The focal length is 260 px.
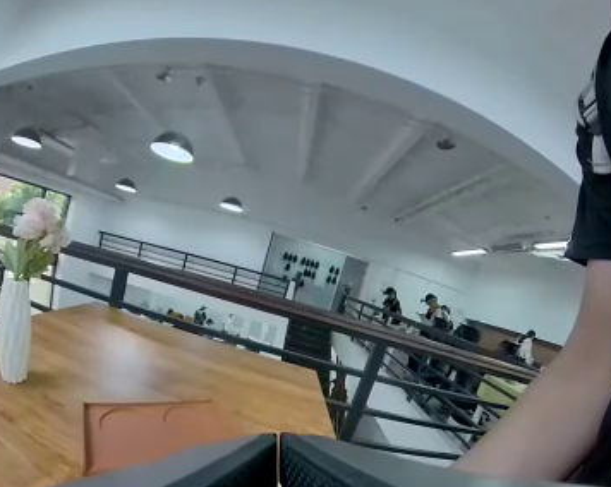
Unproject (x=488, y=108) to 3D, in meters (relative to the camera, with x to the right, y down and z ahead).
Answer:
(0.968, -0.763, 1.245)

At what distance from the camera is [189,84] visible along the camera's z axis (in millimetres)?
3570

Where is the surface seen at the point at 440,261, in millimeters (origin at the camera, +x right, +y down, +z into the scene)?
(3411, 343, 6315)

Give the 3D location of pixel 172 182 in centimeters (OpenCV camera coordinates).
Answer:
(-312.6, -158.0, 587.9)

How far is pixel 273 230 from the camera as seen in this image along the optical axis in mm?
6200

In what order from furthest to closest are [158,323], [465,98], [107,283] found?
[107,283] > [465,98] > [158,323]

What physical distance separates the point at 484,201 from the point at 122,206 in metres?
8.092

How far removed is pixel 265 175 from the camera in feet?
19.977

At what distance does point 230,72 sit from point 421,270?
5668 mm

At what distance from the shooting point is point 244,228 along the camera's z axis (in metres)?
6.198

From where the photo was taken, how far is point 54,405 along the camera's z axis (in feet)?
0.949

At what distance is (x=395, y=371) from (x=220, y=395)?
3.672 meters

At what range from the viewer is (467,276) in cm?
633.1

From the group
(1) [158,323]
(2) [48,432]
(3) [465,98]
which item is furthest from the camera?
(3) [465,98]

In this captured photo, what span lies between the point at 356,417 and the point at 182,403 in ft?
3.386

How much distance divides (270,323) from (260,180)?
334.1 centimetres

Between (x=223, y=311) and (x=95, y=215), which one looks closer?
(x=223, y=311)

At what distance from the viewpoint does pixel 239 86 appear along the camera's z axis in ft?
12.245

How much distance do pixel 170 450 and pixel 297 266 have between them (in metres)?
6.029

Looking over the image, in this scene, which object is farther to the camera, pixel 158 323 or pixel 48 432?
pixel 158 323

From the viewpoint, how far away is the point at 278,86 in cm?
363.6

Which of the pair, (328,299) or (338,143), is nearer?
(338,143)

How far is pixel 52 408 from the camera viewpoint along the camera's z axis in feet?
0.919
